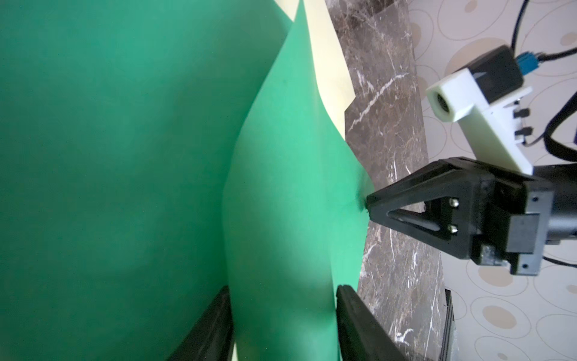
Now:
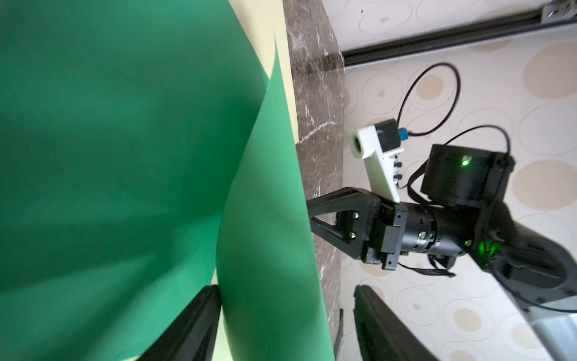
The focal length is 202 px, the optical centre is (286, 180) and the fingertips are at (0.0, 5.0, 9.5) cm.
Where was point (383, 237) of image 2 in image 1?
[508, 232]
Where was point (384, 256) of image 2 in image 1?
[514, 256]
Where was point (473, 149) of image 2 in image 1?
out of view
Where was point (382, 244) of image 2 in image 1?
[506, 241]
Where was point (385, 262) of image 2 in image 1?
[517, 264]
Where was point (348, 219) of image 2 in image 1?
[442, 207]
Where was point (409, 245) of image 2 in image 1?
[563, 232]
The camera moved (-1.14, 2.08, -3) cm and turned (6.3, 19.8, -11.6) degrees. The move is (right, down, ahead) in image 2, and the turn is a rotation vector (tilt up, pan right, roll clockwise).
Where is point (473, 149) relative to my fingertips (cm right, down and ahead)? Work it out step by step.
Same point in image 1: out of view, so can't triangulate
Depth ≈ 20.8 cm
Right of the camera ≈ 19.3 cm
Down from the camera ≈ -3.0 cm
From the fingertips = (right, down, depth) − fingertips = (19.3, -3.0, 20.8) − (0.0, 5.0, 9.5) = (19.3, -8.0, 11.3) cm
Between the fingers? no
